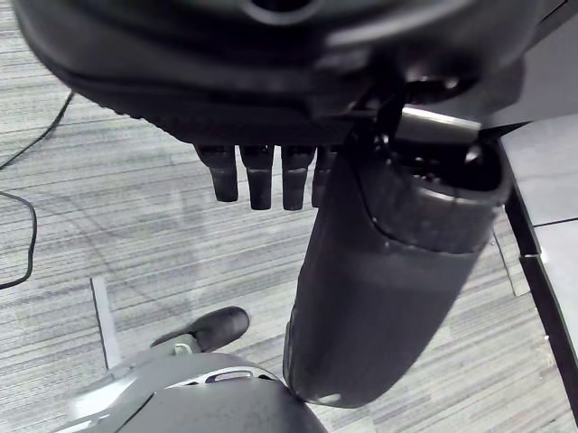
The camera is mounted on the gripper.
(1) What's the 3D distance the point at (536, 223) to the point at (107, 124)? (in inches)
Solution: 43.4 inches
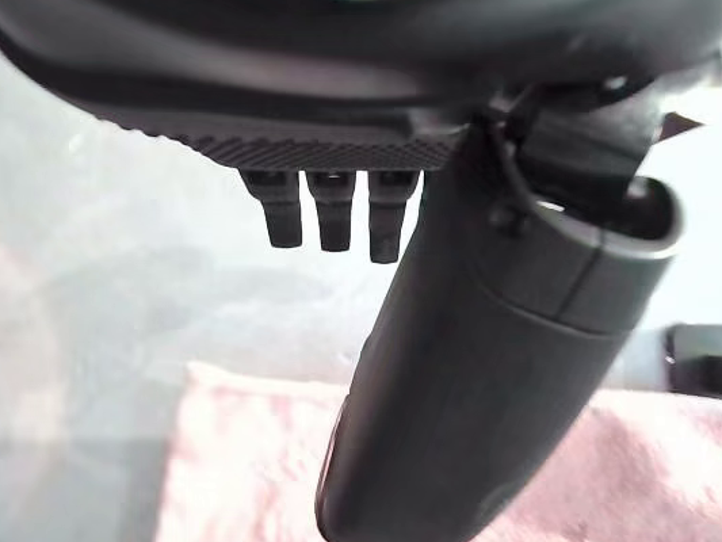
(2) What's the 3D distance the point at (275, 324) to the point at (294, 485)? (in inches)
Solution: 4.3 inches
